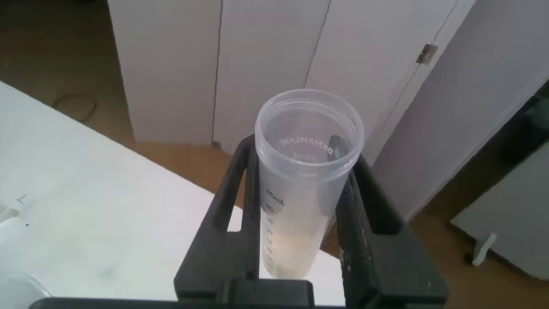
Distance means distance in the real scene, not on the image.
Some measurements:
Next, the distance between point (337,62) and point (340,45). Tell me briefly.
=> About 5 centimetres.
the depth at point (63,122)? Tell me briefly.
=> Depth: 48 centimetres.
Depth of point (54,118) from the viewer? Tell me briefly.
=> Maybe 48 centimetres.
